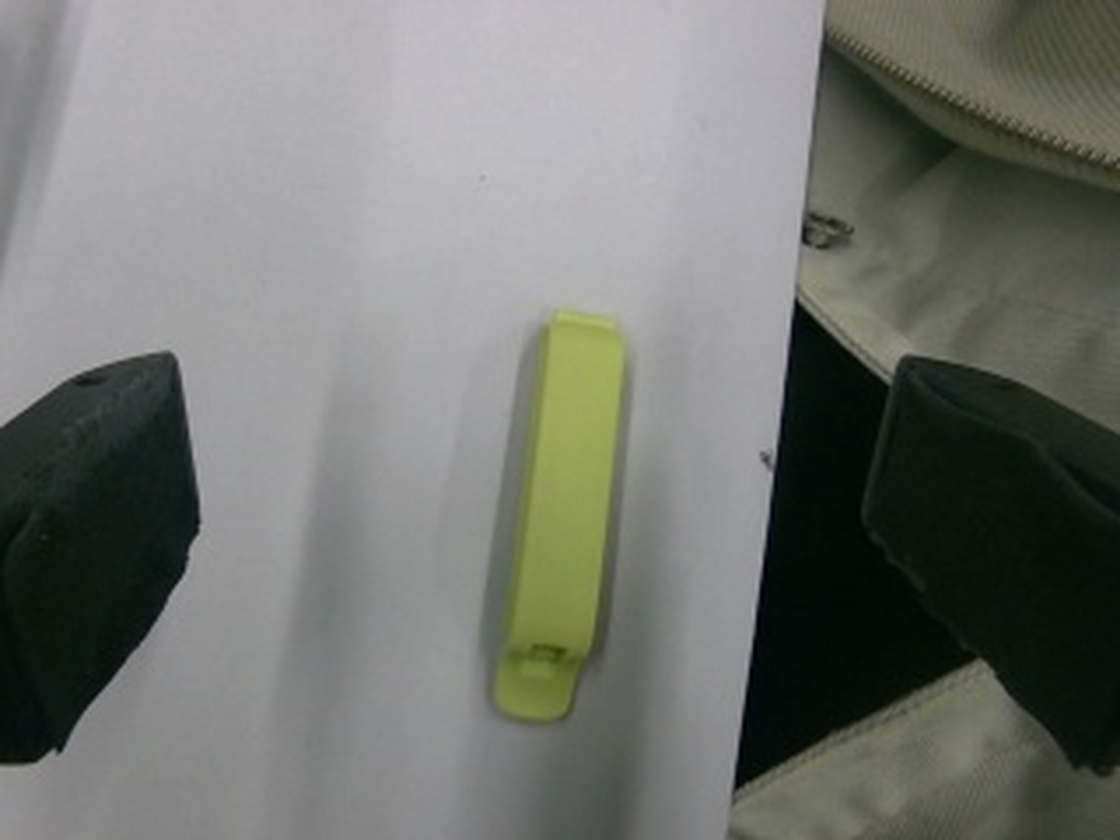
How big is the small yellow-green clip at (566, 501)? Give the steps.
Actual size ~ 6.8 cm
Opposite edges: (536, 718), (592, 316)
Size in pixels = sqrt((592 - 536)**2 + (718 - 316)**2) = 406 px
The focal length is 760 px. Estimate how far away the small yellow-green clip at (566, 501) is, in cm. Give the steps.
Depth = focal length * actual size / size in pixels = 760 * 6.8 / 406 = 12.7 cm
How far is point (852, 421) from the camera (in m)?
0.18
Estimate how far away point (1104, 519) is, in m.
0.07
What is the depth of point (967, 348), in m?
0.18
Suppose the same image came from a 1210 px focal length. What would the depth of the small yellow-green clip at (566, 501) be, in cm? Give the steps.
Depth = focal length * actual size / size in pixels = 1210 * 6.8 / 406 = 20.3 cm
